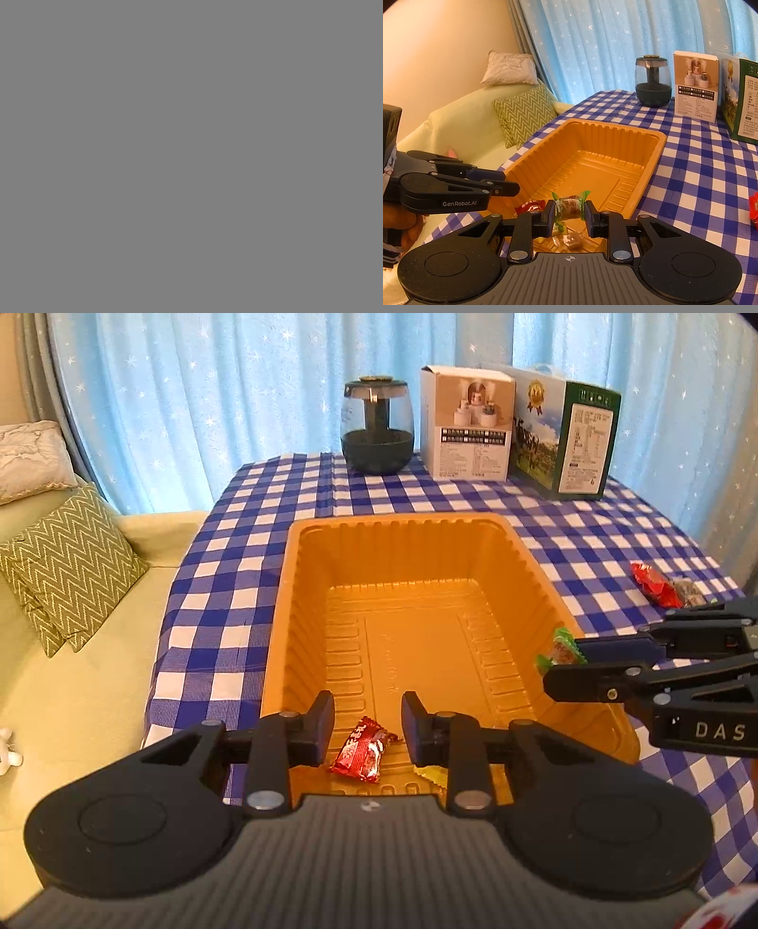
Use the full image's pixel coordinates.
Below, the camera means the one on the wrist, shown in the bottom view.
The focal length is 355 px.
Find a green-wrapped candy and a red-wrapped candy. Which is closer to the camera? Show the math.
Green-wrapped candy: pixel (562, 650), depth ~ 16.2 cm
Red-wrapped candy: pixel (363, 749), depth ~ 21.9 cm
Comparison: 16.2 < 21.9
Closer: green-wrapped candy
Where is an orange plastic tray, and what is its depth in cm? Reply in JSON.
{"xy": [399, 519], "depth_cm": 32.8}
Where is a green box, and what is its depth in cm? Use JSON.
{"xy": [568, 437], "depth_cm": 42.3}
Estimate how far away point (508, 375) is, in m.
0.489
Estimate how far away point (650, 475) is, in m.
0.701
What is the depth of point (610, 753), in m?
0.159
